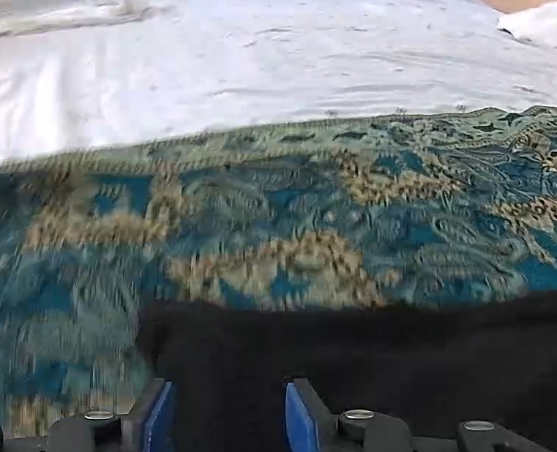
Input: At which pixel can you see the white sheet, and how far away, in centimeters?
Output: (236, 75), 67.4 centimeters
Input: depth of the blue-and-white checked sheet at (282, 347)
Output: I don't see the blue-and-white checked sheet anywhere in the frame.
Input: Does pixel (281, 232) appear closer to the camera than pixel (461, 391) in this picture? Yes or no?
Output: no
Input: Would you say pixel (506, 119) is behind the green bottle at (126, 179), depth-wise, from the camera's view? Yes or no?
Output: I can't answer that: there isn't a green bottle in the photo.
